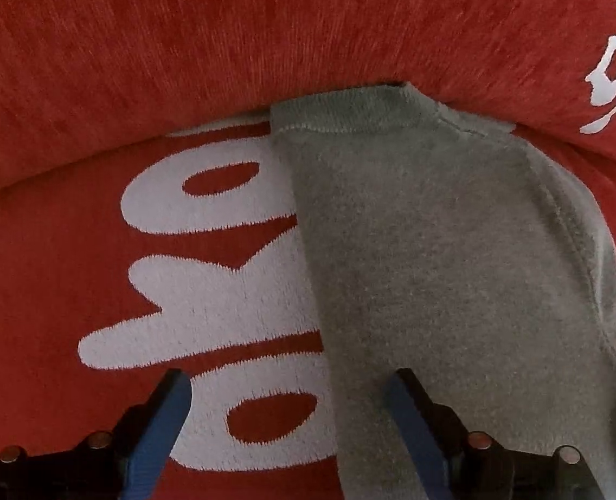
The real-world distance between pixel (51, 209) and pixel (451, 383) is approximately 268 millimetres.
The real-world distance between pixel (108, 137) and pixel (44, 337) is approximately 134 millimetres.
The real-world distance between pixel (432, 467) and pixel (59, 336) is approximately 210 millimetres.
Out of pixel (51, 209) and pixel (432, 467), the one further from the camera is pixel (51, 209).
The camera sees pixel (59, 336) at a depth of 162 millimetres.
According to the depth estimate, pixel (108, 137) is 175 millimetres from the camera.
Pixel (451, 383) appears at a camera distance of 126 millimetres.
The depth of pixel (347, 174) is 181 millimetres.
